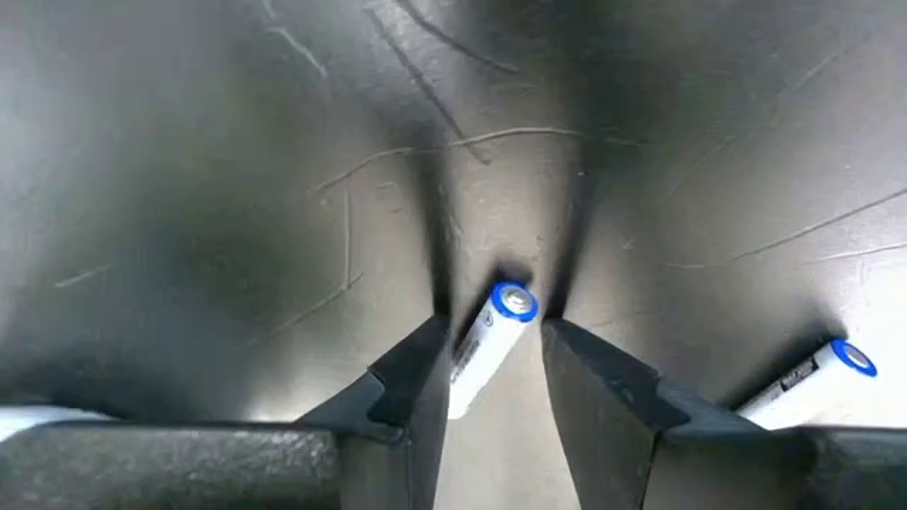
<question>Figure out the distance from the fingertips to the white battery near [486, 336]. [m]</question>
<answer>Approximately 0.007 meters</answer>
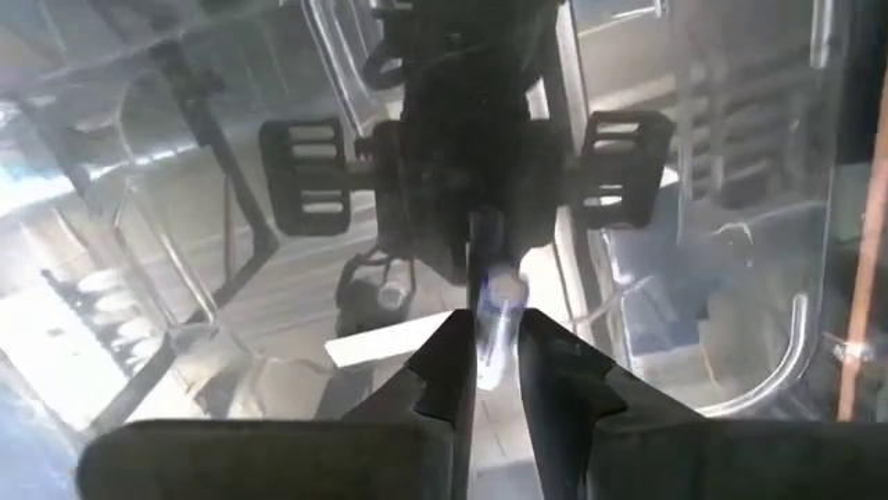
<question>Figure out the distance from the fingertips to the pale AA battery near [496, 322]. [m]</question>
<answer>Approximately 0.006 meters</answer>
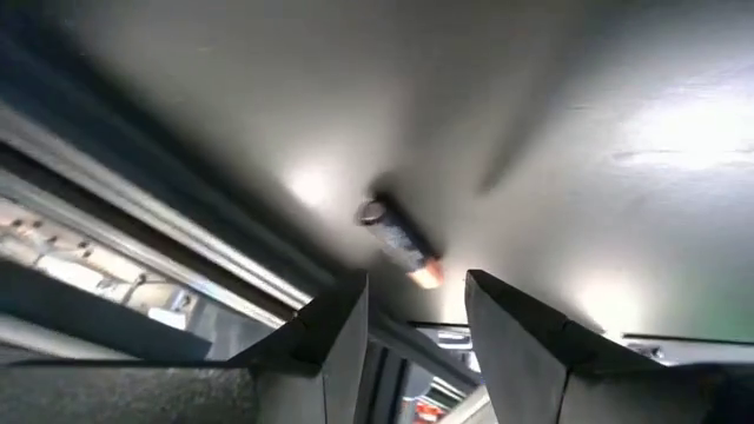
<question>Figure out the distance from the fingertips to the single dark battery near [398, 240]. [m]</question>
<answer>Approximately 0.014 meters</answer>
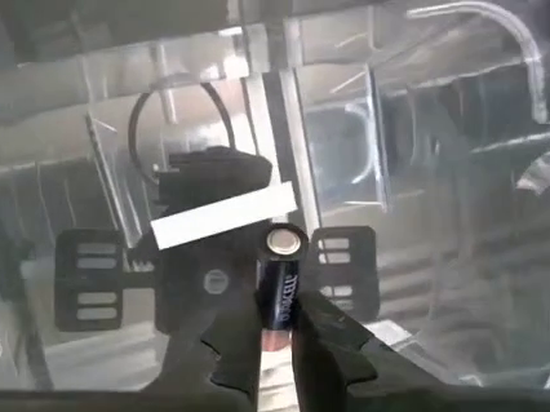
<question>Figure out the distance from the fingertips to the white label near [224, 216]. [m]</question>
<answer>Approximately 0.030 meters</answer>
